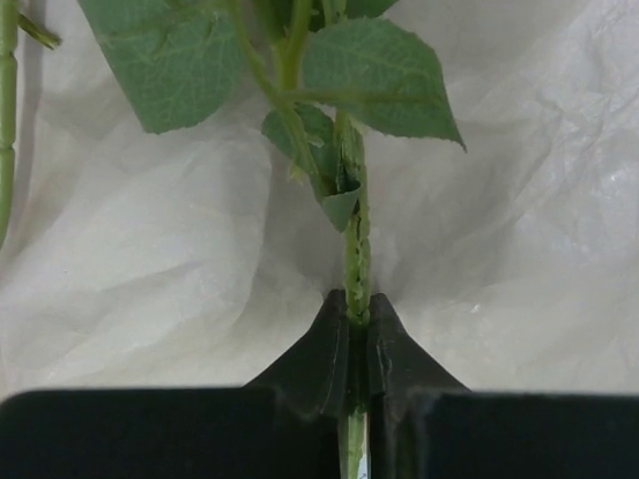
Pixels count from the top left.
Prompt: Distance of the spot at (x=423, y=37) from the lens? Measure in inches. No need to be exact. Reply in plain English.
Response: Close to 5 inches.

Prompt: Estimate the camera's range to the spot at (x=371, y=179). Measure in inches. No need to be exact. Reply in plain English.
Response: The depth is 5 inches.

Prompt: Using depth, how far is the spot at (x=371, y=179) from the spot at (x=215, y=247)? Measure in inches. No need to be exact. Reply in plain English.
Response: roughly 2 inches

Prompt: What's the z-distance of the spot at (x=481, y=187) from the camera? Measure in inches. No need to be exact. Reply in plain English.
Response: Somewhere near 5 inches.

Prompt: How far would I have to move to get from the spot at (x=557, y=102) to the spot at (x=481, y=187) in a straight line? Measure in inches. No need to be exact. Reply in plain English.
Response: That's roughly 1 inch.

